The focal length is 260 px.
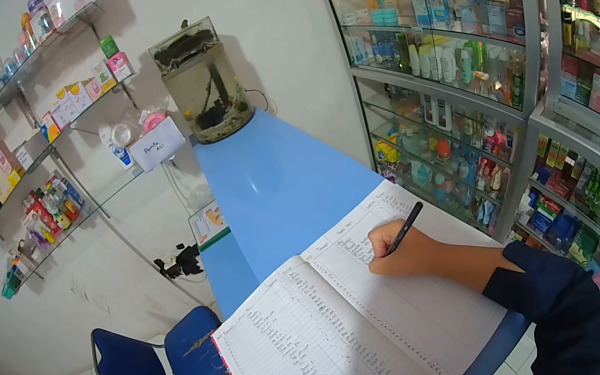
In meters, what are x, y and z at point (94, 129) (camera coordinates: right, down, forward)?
(-0.860, -0.241, 0.825)

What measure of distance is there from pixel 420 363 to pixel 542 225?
0.920 metres

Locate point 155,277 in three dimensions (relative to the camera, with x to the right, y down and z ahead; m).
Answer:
(-0.867, 0.540, 1.333)

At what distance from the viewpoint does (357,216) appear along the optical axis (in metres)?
0.432

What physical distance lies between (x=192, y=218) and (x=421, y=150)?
1322 mm

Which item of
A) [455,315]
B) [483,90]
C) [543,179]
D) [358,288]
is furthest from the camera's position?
[483,90]

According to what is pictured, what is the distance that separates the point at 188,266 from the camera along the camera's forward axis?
143.7 cm

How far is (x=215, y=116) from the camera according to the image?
3.124 feet

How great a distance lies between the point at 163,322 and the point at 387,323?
1.864m

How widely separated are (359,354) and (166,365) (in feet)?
4.252

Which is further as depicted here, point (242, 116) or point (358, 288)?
point (242, 116)

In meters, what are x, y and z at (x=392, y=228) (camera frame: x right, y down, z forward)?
(0.118, 0.053, 0.318)

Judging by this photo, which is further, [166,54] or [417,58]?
[417,58]

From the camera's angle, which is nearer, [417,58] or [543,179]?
[543,179]

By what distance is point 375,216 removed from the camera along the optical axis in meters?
0.418

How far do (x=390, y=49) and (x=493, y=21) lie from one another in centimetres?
55.6

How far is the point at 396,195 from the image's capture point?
429mm

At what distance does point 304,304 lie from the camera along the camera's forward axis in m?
0.327

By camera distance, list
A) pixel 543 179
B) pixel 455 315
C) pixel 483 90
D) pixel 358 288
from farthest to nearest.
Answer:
pixel 483 90, pixel 543 179, pixel 358 288, pixel 455 315

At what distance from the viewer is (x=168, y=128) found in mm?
790

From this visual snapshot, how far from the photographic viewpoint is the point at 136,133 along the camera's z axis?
821 mm

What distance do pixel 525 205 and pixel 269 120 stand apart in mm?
1060

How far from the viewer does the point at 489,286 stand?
0.236m
